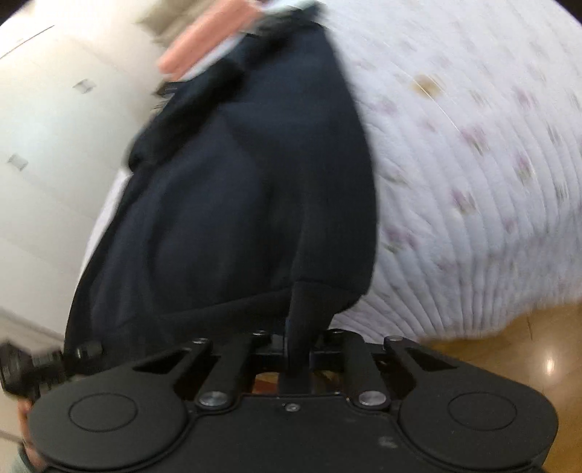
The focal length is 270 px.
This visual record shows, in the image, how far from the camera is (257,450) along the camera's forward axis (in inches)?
1.64

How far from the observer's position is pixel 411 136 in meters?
0.140

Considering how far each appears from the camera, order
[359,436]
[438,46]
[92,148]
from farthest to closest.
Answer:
[92,148] > [438,46] > [359,436]

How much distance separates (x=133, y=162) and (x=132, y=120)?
165.5 cm

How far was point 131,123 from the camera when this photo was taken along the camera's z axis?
1.569m

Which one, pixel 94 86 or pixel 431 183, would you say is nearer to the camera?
pixel 431 183

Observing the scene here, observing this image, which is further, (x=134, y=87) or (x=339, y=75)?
(x=134, y=87)

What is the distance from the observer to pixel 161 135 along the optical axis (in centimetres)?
31.8

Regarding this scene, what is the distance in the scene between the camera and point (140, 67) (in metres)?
1.585

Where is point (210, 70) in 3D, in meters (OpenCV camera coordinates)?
(-0.115, -0.248, 0.290)

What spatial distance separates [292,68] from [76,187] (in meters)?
1.551

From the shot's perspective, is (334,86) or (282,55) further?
(282,55)

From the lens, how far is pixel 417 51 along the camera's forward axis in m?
0.164

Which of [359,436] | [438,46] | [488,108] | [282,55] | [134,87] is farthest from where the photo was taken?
[134,87]

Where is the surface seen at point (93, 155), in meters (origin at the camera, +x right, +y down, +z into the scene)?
(-1.271, -0.626, 1.263)

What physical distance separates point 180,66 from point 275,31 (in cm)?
121.6

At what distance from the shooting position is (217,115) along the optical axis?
0.283 m

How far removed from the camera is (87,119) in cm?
123.6

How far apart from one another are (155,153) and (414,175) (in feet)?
1.159

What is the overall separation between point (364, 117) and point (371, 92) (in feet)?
0.096

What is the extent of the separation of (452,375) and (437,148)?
0.124m

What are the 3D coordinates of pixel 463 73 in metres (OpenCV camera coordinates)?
(0.119, -0.128, 0.132)

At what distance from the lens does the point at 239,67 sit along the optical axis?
314mm
